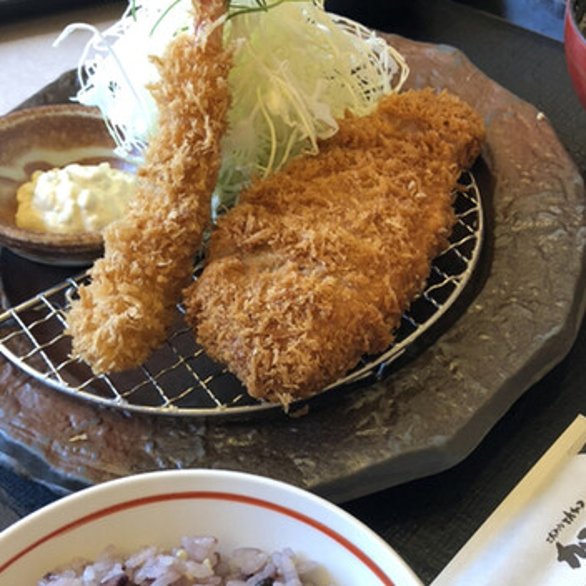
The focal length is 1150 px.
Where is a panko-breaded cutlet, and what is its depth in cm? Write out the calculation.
Position in the image: (335, 245)
Endpoints: (228, 368), (461, 102)
Size in the image = √((461 − 228)² + (368 − 102)²) = 354 px
Real size ≈ 11.4 cm
Distance from the camera = focal length × real size / size in the image = 1150 × 11.4 / 354 = 37.0 cm
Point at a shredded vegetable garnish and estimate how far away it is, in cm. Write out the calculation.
Position in the image: (263, 70)
Endpoints: (84, 57), (403, 80)
Size in the image = √((403 − 84)² + (80 − 57)²) = 320 px
Real size ≈ 11.7 cm
Distance from the camera = focal length × real size / size in the image = 1150 × 11.7 / 320 = 42.0 cm
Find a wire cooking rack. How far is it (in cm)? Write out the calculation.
Position in the image: (188, 363)
Endpoints: (29, 373), (463, 288)
Size in the image = √((463 − 29)² + (373 − 288)²) = 442 px
Real size ≈ 14.6 cm
Distance from the camera = focal length × real size / size in the image = 1150 × 14.6 / 442 = 38.0 cm
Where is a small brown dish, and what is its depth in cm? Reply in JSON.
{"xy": [15, 167], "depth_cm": 41.9}
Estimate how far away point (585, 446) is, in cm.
34.2
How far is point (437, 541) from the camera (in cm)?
33.8
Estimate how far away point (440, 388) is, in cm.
35.8
